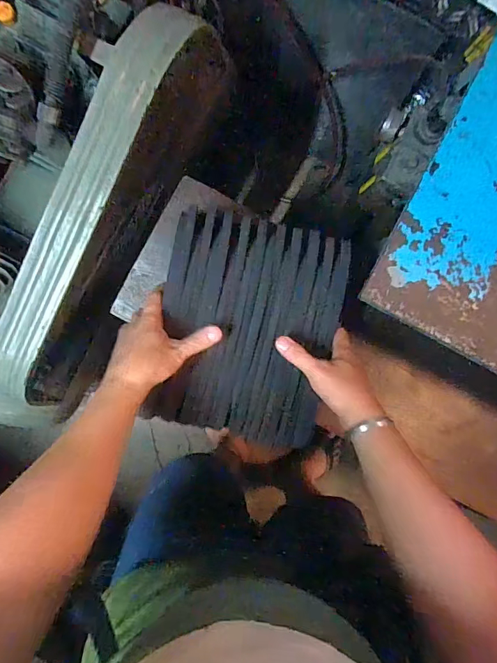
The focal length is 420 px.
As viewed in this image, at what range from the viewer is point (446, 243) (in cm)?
52.1

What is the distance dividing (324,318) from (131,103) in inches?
14.62

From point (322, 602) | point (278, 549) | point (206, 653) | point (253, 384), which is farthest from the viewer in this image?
point (253, 384)

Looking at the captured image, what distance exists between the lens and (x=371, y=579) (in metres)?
0.43

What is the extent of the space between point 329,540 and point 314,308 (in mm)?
277

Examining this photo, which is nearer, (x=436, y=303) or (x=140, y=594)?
(x=140, y=594)

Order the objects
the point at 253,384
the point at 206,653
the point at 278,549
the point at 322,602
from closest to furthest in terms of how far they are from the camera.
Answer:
the point at 206,653, the point at 322,602, the point at 278,549, the point at 253,384

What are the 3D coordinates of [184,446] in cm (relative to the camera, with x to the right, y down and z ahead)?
(-8.2, 14.7, 54.2)

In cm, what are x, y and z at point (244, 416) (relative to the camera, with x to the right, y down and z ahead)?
(-0.5, 11.1, 55.2)

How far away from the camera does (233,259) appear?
0.55 m

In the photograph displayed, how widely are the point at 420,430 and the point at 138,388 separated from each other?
498mm

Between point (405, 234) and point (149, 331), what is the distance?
330 mm

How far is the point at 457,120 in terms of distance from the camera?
522mm

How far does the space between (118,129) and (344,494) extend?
0.53 metres

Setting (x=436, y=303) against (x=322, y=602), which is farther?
(x=436, y=303)

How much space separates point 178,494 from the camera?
522 millimetres

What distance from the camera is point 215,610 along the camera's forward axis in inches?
17.57

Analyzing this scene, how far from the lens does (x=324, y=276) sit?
0.56m

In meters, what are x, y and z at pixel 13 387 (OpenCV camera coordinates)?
(-0.340, 0.081, 0.611)

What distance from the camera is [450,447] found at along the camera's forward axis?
726 mm

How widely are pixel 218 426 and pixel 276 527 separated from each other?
140mm

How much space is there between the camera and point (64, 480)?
36.3 cm

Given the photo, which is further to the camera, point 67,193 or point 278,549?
point 67,193
